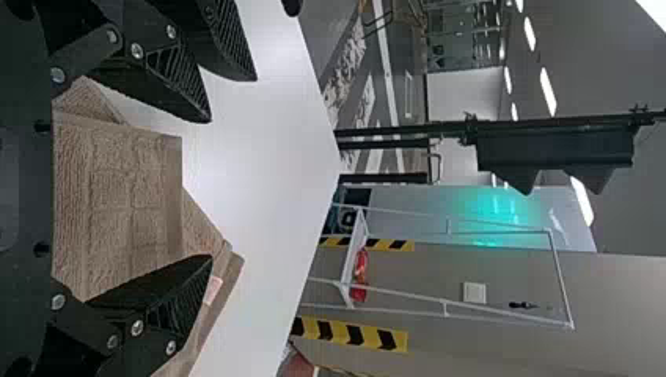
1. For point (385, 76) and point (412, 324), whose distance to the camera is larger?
point (385, 76)
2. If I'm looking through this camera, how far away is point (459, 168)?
20.4 feet
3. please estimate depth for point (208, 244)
1.1 feet
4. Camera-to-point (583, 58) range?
13.3 feet
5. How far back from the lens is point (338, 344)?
6.8 feet
